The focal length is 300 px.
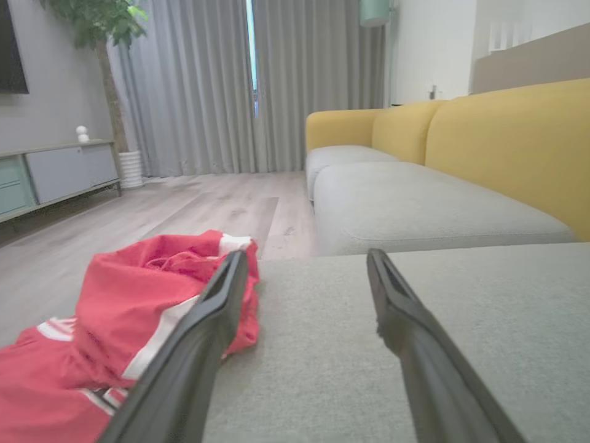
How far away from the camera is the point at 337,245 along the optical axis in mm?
725

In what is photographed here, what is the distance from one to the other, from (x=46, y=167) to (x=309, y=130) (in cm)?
203.5

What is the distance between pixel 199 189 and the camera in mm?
2905

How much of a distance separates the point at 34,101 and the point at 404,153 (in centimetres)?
272.2

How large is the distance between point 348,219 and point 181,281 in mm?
565

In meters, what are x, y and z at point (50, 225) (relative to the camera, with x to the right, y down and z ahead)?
(-1.627, 0.026, 2.009)

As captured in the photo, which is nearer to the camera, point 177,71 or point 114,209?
point 114,209

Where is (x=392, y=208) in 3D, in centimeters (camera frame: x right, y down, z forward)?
(24.8, -3.2, 75.9)

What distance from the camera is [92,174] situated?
7.875 feet

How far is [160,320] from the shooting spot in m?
0.22

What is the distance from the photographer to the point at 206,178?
3503 mm

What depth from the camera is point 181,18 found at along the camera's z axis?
332.6 cm

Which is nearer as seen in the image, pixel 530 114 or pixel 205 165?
pixel 530 114

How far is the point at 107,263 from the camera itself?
0.28 meters

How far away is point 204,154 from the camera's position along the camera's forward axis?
12.220 feet

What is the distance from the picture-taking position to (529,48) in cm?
126.3

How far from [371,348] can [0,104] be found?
111.35 inches

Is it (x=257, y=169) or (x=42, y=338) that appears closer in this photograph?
(x=42, y=338)

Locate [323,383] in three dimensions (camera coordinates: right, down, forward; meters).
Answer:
(0.023, 0.131, 0.235)

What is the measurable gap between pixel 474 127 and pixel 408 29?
79.51 inches

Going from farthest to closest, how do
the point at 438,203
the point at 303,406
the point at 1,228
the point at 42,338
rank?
the point at 1,228 → the point at 438,203 → the point at 42,338 → the point at 303,406

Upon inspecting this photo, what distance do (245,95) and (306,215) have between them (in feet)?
7.22

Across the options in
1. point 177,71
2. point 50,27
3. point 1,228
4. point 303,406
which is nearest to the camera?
point 303,406
